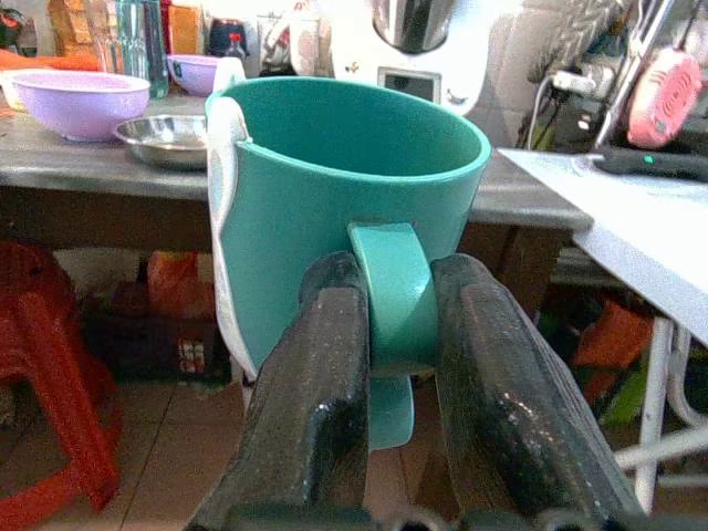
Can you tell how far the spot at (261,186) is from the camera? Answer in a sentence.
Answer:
The camera is 3.9 inches from the spot at (261,186).
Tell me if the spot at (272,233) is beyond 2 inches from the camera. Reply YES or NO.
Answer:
YES
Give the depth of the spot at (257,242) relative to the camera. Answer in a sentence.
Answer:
Its depth is about 4.3 inches.
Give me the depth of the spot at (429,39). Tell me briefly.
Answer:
Approximately 32.7 inches.
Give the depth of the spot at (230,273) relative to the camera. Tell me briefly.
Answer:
Depth: 4.8 inches.
